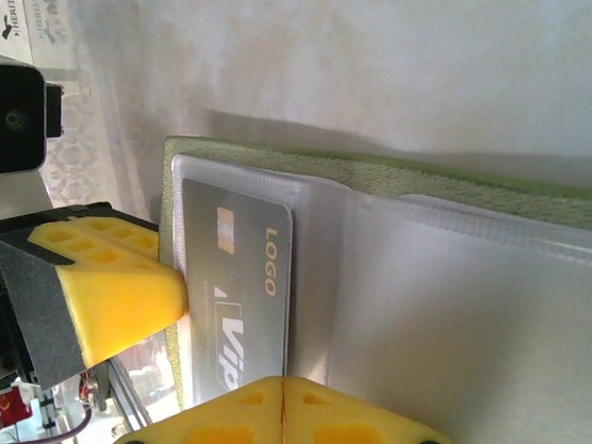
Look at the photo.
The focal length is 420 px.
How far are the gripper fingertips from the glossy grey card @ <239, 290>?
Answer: Approximately 3.4 cm.
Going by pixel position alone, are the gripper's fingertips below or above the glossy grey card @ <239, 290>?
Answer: Below.
